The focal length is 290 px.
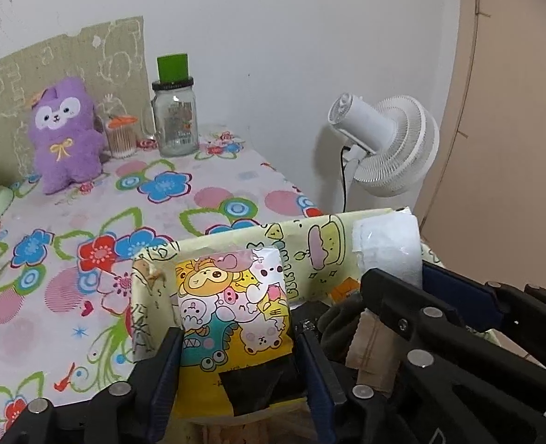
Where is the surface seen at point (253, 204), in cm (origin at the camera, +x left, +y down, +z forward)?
(2.5, -2.3, 37.7)

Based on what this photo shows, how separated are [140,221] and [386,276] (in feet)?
1.03

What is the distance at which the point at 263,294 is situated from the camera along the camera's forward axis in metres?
0.12

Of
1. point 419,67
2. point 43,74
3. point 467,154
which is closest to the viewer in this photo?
point 43,74

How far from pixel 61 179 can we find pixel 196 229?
288 millimetres

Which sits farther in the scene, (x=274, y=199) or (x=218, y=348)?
(x=274, y=199)

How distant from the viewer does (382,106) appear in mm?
688

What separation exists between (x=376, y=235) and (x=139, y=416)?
4.83 inches

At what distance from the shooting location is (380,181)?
0.65 m

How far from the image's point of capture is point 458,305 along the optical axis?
10.3 cm

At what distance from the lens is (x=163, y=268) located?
16.0 centimetres

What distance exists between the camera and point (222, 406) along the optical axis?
8.3cm

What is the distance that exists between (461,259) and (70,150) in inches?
51.89

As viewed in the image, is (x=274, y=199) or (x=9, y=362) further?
(x=274, y=199)

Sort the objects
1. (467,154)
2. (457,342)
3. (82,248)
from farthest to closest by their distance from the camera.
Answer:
(467,154), (82,248), (457,342)

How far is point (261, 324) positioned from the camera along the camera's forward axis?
0.11 m

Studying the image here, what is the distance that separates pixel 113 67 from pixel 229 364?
591mm

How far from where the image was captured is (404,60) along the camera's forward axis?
0.76 m

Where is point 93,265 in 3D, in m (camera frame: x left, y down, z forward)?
(0.198, 0.044, 0.269)

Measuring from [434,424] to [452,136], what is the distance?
1.19 m

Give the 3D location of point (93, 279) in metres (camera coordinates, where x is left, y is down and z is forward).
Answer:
(0.189, 0.056, 0.254)

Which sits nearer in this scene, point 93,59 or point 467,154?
point 93,59

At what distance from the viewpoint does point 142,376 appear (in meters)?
0.07
